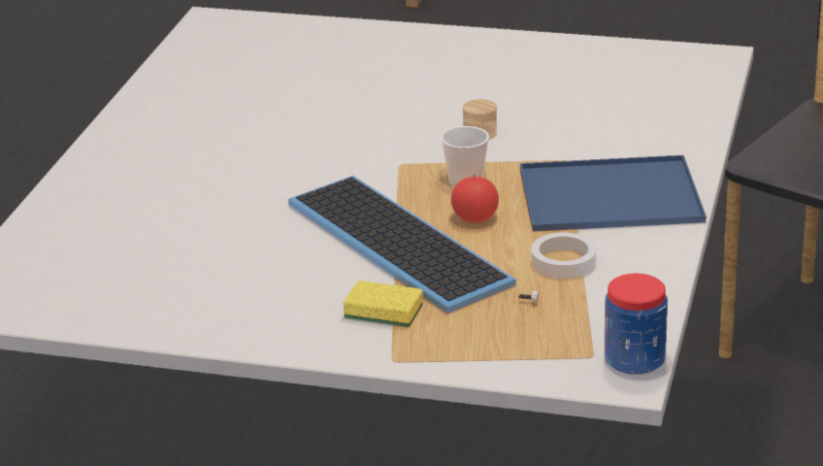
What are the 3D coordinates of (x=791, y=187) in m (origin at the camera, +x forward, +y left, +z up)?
(4.024, -0.767, 0.091)

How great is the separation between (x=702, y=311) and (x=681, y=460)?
1.890 ft

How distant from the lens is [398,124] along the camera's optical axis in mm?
3510

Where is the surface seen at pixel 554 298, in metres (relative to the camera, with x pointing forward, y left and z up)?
(2.980, -0.214, -0.098)

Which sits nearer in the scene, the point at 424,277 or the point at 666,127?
the point at 424,277

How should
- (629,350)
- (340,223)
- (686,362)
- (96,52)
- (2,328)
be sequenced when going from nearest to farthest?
(629,350)
(2,328)
(340,223)
(686,362)
(96,52)

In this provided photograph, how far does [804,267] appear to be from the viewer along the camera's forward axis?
456.7cm

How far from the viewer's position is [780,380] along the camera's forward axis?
13.911ft

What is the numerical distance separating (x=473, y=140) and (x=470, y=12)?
2.753 meters

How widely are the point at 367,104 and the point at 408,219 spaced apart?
1.547 feet

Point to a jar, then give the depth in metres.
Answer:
[636, 323], 2.750 metres

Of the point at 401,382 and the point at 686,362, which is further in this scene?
the point at 686,362

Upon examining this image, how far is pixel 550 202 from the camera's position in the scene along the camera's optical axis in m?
3.234

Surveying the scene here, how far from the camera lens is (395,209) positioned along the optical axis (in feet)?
10.506

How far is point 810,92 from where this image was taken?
17.893 ft

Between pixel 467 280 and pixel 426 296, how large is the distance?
0.225 feet

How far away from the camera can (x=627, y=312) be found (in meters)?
2.748

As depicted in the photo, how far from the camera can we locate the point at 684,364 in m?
4.304
